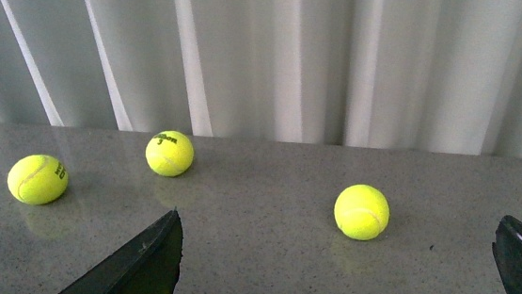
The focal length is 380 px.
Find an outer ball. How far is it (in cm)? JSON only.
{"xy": [38, 178], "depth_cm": 49.0}
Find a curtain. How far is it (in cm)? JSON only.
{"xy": [376, 22], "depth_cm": 55.1}
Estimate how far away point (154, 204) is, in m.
0.53
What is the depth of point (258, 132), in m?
0.71
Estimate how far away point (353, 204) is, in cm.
44.6
